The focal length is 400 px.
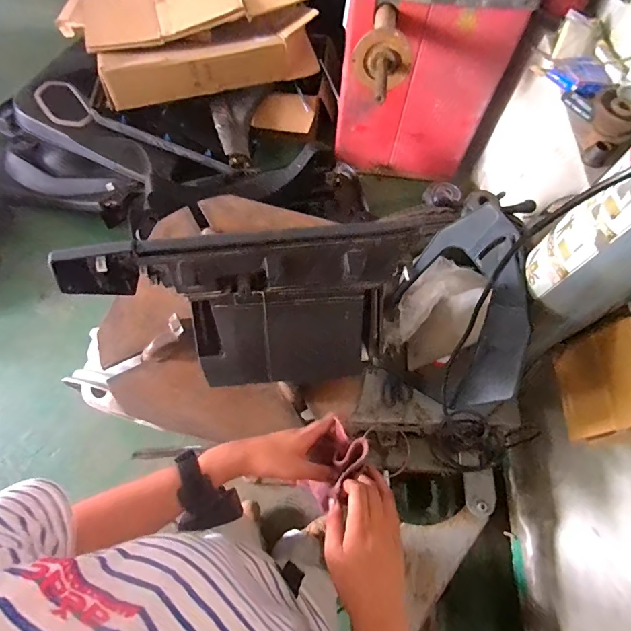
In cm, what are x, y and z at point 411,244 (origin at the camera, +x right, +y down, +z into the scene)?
(13.1, -9.7, 54.6)

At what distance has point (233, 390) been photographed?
0.778 meters

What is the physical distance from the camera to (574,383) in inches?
31.77

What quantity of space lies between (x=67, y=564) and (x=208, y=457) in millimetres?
224

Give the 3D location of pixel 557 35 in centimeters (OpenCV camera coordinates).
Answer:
(77.1, -89.1, 127.4)

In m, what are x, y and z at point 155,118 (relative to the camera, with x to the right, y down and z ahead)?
(-0.629, -0.774, 1.567)

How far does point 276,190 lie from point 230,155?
0.270 metres

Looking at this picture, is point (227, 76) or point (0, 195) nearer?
point (227, 76)

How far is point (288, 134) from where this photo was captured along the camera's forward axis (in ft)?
5.780

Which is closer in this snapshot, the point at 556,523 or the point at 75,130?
the point at 556,523

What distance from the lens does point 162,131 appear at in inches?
63.02

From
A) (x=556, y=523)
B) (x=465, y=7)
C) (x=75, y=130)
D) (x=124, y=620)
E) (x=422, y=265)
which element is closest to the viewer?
(x=124, y=620)

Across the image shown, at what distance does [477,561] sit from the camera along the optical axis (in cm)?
155.6

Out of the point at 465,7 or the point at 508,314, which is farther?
the point at 465,7

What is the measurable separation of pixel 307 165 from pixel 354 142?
34.2 centimetres

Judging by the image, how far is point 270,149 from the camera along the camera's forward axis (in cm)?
179.1

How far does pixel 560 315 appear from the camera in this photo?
2.260 ft

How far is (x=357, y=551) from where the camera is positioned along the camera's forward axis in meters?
0.393

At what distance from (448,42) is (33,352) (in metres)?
1.908

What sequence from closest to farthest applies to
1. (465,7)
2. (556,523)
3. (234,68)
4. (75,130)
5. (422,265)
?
(422,265)
(556,523)
(465,7)
(234,68)
(75,130)

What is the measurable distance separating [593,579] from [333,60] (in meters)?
2.132

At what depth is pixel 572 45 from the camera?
123.4cm

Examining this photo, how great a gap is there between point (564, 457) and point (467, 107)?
1.251 metres
